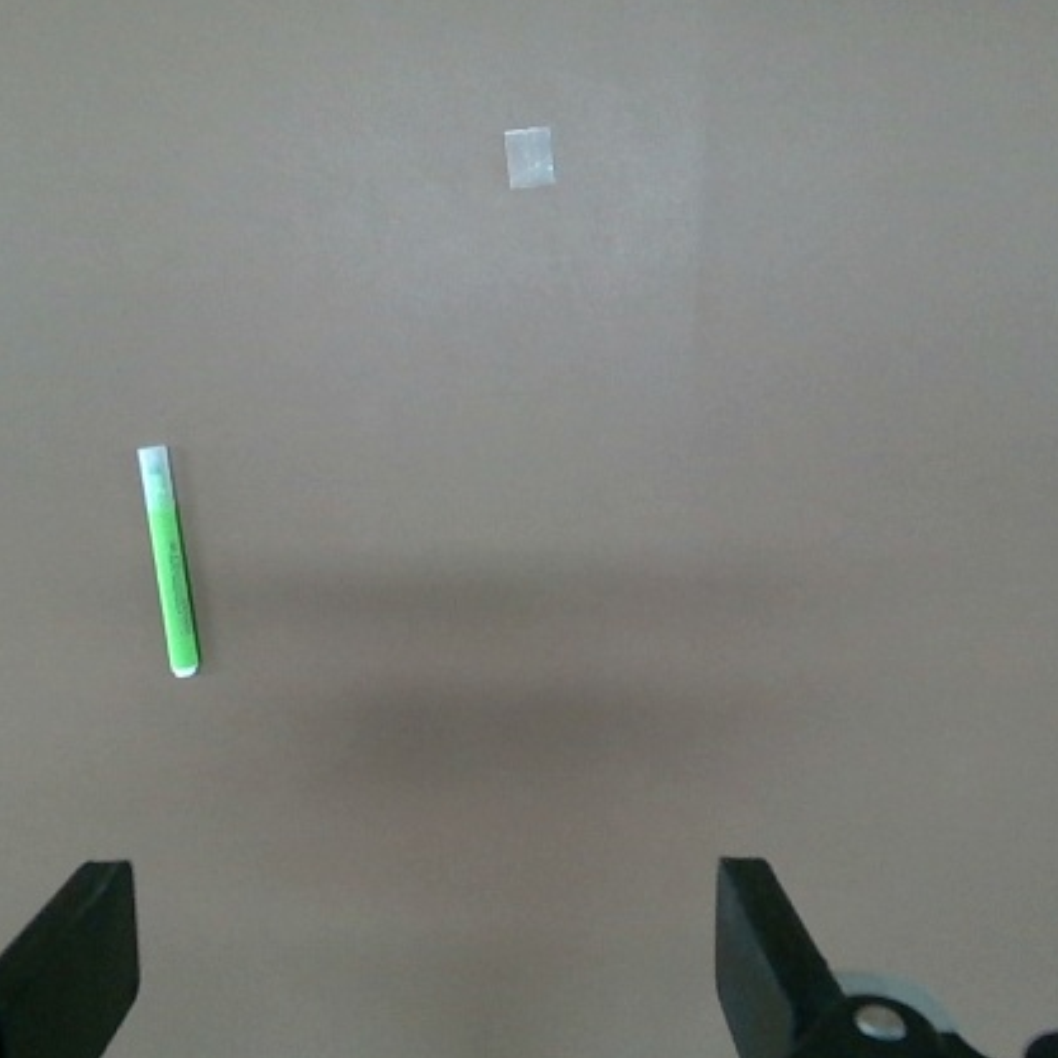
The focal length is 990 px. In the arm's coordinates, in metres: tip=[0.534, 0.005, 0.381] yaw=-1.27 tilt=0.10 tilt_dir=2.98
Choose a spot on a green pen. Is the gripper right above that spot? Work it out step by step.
Green pen: at (153, 457)
Where the gripper would land: (502, 496)
Offset right in the picture ~ -0.193 m
Offset up in the picture ~ 0.026 m
Picture right, in the arm's axes = (cos(yaw), sin(yaw)) = (cos(-1.27), sin(-1.27)) = (0.296, -0.955)
Picture up, in the arm's axes = (-sin(yaw), cos(yaw)) = (0.955, 0.296)
Move = offset right * picture right + offset up * picture up = -0.193 * (0.296, -0.955) + 0.026 * (0.955, 0.296) = (-0.032, 0.192) m
Goal = tip + move = (0.534, 0.005) + (-0.032, 0.192) = (0.502, 0.197) m
Distance to move = sqrt((-0.032)**2 + 0.192**2) = 0.195 m
Lined up (within 0.02 m)? 0.195 >= 0.02, so no
